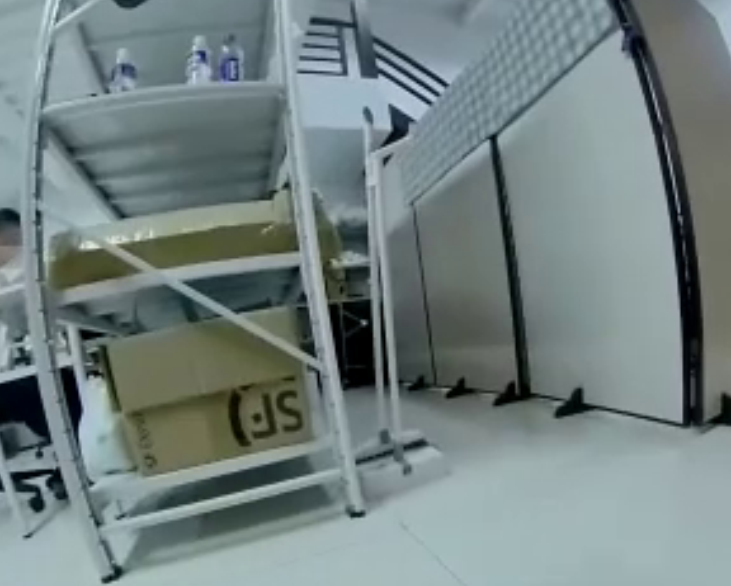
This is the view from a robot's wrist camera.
range delta the point at <414, 389> minus the point at <724, 379> = 177cm
range delta the point at <326, 183> minus the point at <414, 551> = 401cm
range delta the point at <549, 318> minus the point at <321, 424> = 74cm
depth to the point at <222, 554> = 65cm
3D distance between the point at <222, 554> and the point at <724, 379> = 149cm
the point at <549, 318> to the point at <321, 424> straight line = 116cm
